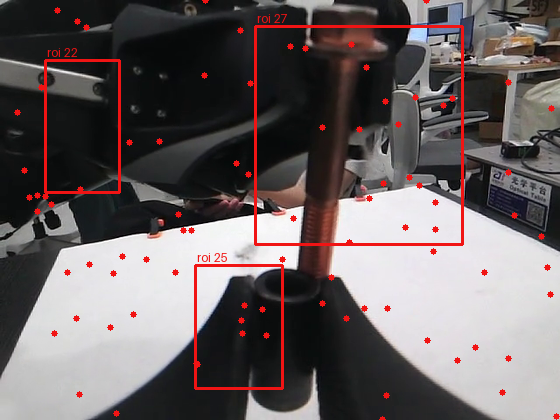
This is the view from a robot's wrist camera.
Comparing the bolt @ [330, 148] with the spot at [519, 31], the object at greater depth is the spot at [519, 31].
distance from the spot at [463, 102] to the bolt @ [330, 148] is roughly 3612 mm
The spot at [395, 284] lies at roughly 470 mm from the camera.
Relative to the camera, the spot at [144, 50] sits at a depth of 114 mm.
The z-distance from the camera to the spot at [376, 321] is 410 mm.
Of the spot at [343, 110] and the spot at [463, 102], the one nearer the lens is the spot at [343, 110].
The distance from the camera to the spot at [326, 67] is 98 mm.
